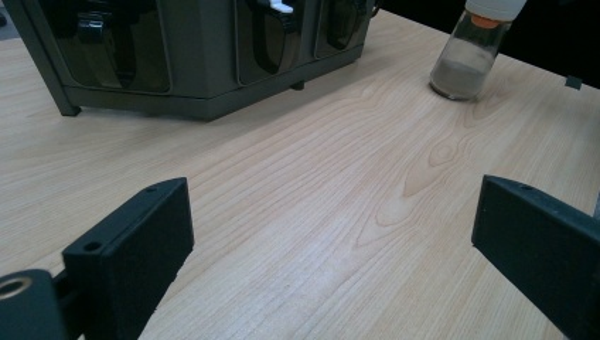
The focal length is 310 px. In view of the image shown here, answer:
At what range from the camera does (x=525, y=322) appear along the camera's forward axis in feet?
0.599

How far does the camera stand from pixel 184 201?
0.292 ft

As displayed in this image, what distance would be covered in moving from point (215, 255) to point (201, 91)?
0.491 feet

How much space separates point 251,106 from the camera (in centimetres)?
32.4

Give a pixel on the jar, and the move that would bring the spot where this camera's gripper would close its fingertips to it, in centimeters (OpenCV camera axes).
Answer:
(473, 48), offset (18.4, -14.4, 22.8)

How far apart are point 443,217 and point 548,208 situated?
0.573 ft

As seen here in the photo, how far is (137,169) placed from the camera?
0.794 feet

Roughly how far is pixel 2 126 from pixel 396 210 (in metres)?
0.340

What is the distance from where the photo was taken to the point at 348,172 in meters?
0.264

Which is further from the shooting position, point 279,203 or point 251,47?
point 251,47

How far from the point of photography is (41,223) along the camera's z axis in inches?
7.83

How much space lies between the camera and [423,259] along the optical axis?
8.15 inches

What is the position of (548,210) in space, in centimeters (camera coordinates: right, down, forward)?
(5.9, 0.9, 7.3)

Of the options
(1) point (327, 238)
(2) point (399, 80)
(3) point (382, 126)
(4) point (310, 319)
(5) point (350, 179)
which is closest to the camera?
(4) point (310, 319)

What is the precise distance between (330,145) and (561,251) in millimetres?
227

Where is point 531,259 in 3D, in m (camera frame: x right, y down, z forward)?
(0.058, 0.022, 0.077)

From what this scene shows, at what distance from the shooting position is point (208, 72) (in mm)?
261

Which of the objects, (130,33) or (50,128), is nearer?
(130,33)
